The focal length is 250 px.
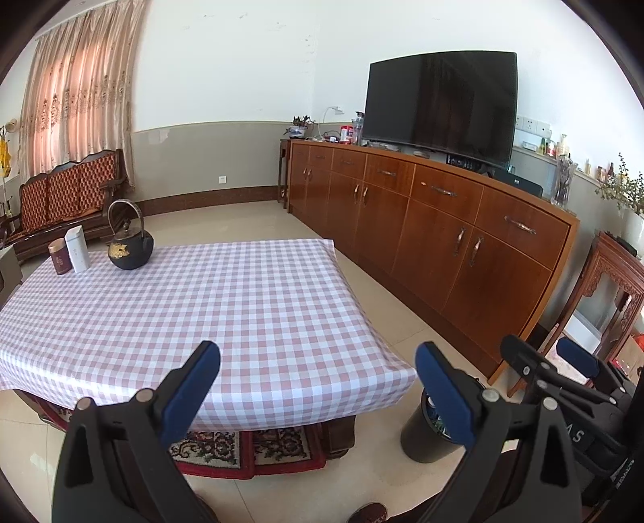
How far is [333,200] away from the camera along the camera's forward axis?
1707mm

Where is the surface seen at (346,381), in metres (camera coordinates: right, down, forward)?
(0.047, 0.158, 0.337)

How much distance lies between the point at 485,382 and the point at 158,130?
3268 mm

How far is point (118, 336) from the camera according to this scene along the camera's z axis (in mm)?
348

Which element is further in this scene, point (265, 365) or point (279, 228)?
point (279, 228)

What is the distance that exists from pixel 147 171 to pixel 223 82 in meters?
1.264

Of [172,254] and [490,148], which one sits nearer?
[172,254]

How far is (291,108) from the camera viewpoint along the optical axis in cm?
239.7

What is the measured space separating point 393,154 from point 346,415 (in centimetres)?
118.6

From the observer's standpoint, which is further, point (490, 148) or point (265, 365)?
point (490, 148)

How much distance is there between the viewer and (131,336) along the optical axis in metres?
0.354

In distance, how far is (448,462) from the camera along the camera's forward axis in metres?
0.532

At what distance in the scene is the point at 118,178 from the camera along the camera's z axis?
176.2 cm

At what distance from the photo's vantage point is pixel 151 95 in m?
1.624

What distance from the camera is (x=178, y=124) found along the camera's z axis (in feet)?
6.385

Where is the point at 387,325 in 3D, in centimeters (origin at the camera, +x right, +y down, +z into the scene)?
(34.9, 24.4, 112.2)

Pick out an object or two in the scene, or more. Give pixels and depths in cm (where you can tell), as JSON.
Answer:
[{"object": "white tin", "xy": [77, 250]}, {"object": "black iron teapot", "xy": [131, 248], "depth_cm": 51.0}, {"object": "checked tablecloth", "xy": [242, 302], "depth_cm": 48.2}, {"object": "long wooden sideboard", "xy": [443, 225], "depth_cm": 95.7}, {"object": "sofa", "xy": [60, 201]}, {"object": "brown tin", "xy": [58, 258]}]

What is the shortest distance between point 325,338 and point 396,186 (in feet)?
3.316
